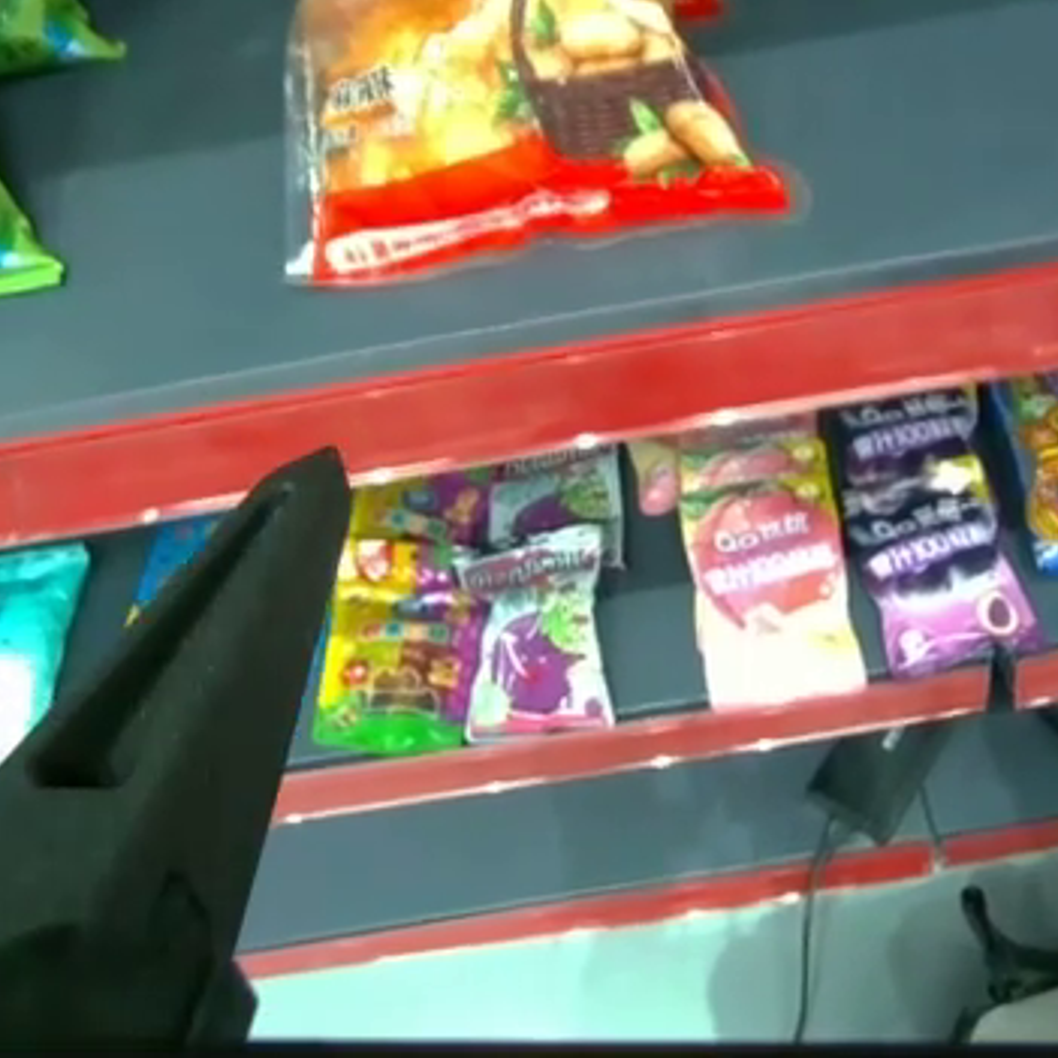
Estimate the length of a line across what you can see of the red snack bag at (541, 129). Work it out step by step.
Real size ~ 15.8 cm
Edges: (299, 129), (733, 129)
Size in pixels = 733 - 299 = 434 px
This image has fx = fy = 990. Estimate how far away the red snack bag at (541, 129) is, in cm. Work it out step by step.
Depth = focal length * real size / size in pixels = 990 * 15.8 / 434 = 36.0 cm
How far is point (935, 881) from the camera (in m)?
1.052
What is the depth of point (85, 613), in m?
0.771
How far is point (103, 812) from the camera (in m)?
0.076
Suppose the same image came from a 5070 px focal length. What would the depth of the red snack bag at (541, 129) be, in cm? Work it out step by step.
Depth = focal length * real size / size in pixels = 5070 * 15.8 / 434 = 184.6 cm
